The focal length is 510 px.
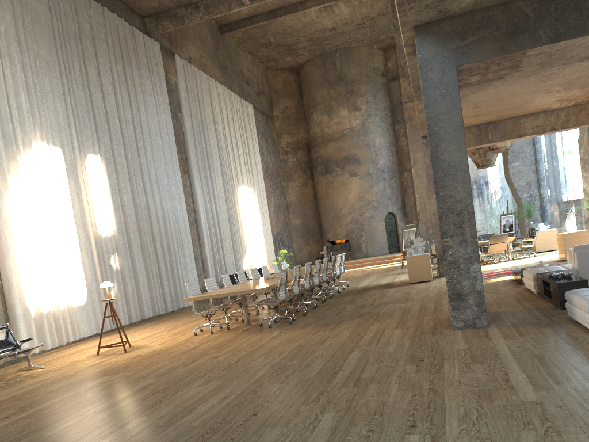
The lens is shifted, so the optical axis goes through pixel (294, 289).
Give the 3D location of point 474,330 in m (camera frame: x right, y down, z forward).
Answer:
(2.26, 0.52, 6.35)

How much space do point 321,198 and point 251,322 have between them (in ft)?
64.8

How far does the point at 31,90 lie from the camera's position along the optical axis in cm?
1083

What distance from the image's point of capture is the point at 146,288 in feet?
46.2

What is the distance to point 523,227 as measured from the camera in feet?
63.8

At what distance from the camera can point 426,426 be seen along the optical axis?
137 inches

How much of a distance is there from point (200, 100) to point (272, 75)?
10976 mm

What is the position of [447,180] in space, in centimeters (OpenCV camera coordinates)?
(193, -138, 639)

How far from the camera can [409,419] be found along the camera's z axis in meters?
3.66

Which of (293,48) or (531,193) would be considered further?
(293,48)

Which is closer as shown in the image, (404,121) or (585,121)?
(585,121)

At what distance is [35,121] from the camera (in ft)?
35.6

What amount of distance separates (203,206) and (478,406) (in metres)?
15.6

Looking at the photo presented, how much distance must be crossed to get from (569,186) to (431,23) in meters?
26.5

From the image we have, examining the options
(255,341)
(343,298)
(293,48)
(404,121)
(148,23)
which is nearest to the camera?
(255,341)

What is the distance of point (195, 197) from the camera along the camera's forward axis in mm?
17843

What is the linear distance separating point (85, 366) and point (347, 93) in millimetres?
23287

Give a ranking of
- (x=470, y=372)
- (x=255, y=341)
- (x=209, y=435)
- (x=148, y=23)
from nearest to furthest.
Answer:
(x=209, y=435), (x=470, y=372), (x=255, y=341), (x=148, y=23)

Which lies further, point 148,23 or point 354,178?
point 354,178

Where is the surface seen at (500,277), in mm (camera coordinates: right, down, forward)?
(4809, -286, 11788)

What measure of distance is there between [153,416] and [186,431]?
2.41 feet

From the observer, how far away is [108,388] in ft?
20.3

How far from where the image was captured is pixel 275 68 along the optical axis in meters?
28.4
